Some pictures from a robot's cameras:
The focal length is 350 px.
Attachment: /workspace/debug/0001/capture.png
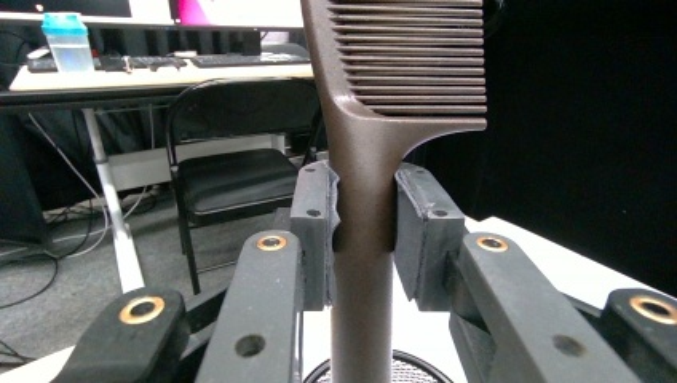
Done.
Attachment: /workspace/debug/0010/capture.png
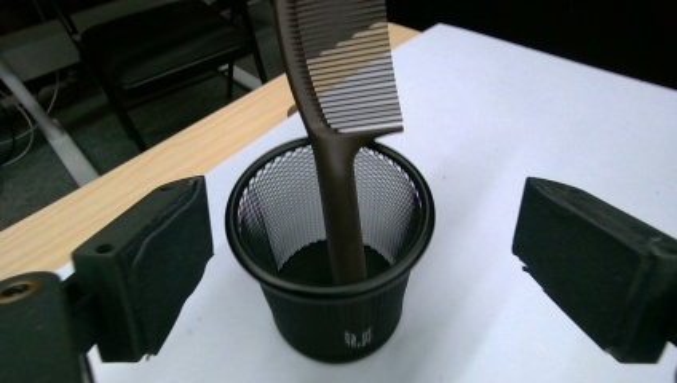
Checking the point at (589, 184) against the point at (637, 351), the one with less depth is the point at (637, 351).
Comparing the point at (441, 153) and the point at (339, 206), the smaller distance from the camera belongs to the point at (339, 206).
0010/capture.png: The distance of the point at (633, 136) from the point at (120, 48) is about 109.6 centimeters.
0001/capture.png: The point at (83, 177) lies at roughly 152.0 centimeters from the camera.
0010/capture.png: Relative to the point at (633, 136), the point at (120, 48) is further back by 59.8 centimeters.
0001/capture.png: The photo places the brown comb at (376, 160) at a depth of 9.7 centimeters.
